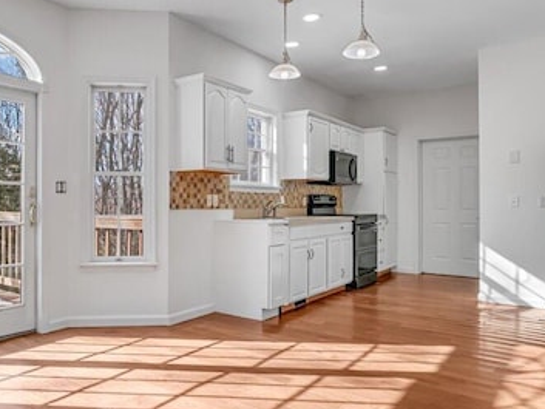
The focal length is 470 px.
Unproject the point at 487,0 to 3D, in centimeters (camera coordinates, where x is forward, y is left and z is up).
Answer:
(452, -183, 178)

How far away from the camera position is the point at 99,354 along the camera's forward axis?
10.9 ft

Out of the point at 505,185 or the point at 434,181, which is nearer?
the point at 505,185

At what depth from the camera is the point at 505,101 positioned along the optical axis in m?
5.80

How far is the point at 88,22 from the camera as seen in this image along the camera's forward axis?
13.3ft

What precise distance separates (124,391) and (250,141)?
368cm

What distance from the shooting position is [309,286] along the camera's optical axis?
5.35 m

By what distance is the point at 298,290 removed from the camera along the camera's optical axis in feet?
16.8

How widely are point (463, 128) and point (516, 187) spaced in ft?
6.81

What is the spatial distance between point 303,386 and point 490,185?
3.92m

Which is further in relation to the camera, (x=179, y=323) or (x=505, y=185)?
(x=505, y=185)

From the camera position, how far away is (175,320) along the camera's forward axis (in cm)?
430

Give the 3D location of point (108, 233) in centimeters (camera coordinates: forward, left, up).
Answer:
(414, 151, -27)

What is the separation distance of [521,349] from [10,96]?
4530 mm

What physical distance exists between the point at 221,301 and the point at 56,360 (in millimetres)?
1947

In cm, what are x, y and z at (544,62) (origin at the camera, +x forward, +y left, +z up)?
(563, -284, 152)

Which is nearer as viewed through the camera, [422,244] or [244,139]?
[244,139]

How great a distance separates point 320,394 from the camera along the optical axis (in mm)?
2862

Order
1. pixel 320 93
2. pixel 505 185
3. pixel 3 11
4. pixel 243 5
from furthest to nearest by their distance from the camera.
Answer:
pixel 320 93 → pixel 505 185 → pixel 243 5 → pixel 3 11

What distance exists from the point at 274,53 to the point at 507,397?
4.19 meters

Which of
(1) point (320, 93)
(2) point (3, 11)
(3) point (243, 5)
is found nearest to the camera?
(2) point (3, 11)

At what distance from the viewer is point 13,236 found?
361cm

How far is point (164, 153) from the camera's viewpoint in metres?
4.26
